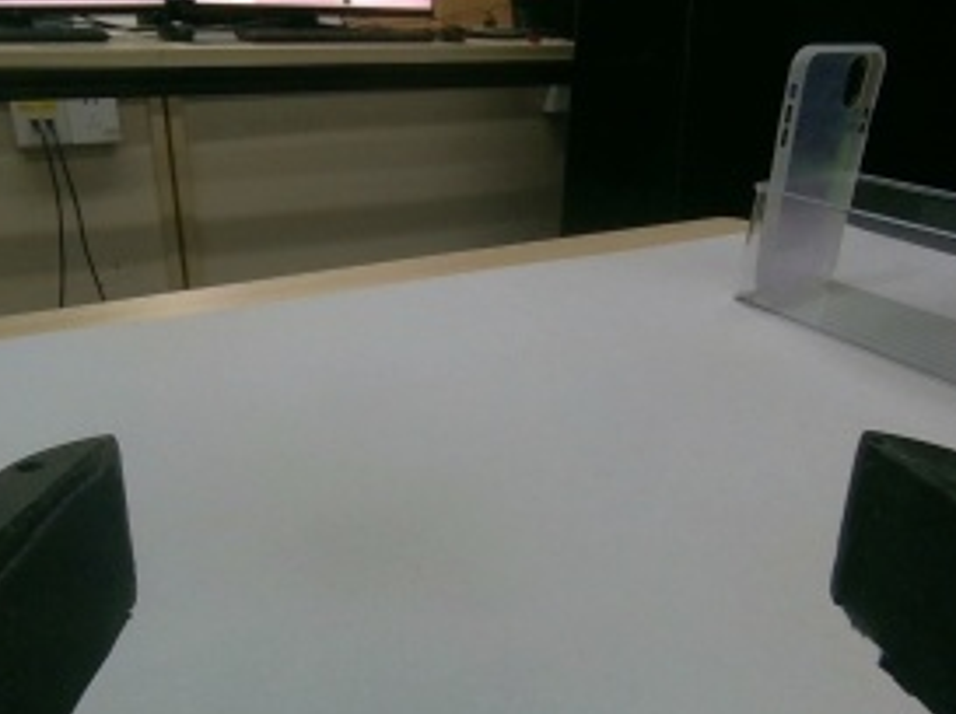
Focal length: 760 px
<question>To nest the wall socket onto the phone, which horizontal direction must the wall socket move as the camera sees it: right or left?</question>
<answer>Right</answer>
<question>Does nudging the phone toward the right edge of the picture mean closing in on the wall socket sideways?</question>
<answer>No</answer>
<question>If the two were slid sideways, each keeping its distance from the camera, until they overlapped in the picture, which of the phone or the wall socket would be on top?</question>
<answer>The phone</answer>
